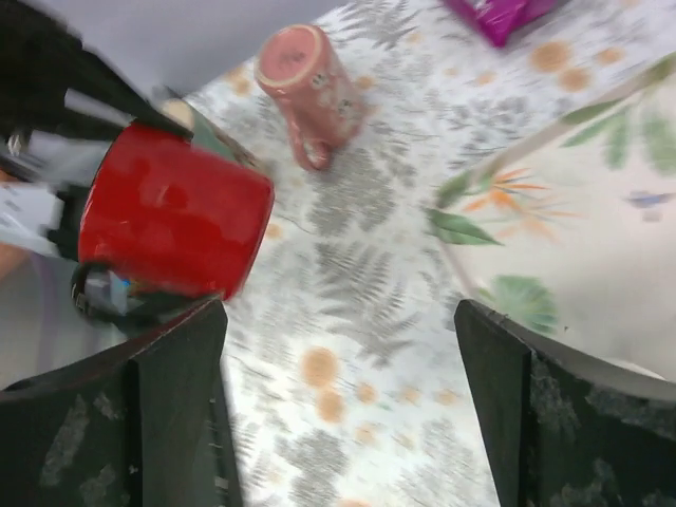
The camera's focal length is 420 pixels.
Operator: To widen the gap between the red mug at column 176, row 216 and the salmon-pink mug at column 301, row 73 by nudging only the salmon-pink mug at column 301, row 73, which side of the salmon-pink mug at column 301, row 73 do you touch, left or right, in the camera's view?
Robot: left
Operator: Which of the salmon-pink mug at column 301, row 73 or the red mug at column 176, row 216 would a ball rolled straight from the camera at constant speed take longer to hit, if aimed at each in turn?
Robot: the salmon-pink mug
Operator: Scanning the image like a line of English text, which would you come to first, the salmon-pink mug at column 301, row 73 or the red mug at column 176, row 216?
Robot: the red mug
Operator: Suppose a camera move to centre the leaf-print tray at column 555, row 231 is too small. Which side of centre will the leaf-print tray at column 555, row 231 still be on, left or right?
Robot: right
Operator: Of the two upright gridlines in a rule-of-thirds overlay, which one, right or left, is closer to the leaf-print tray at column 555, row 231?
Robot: right
